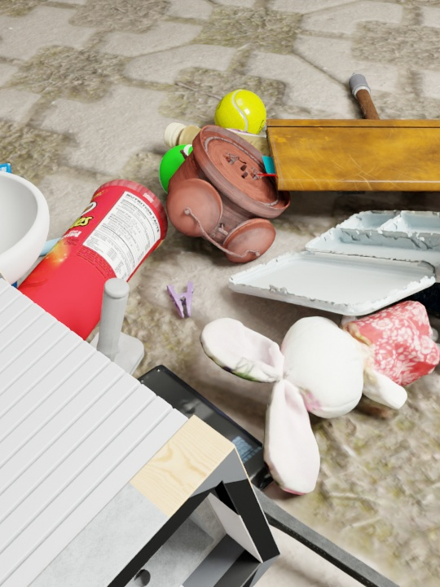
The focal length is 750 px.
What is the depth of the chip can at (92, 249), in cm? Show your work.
Opposite edges: (146, 188), (50, 314)
Actual size across the view: about 15.0 cm
Size in the image = sqrt((146 - 50)^2 + (314 - 188)^2) = 158 px
Depth = focal length * actual size / size in the image = 750 * 15.0 / 158 = 71.2 cm
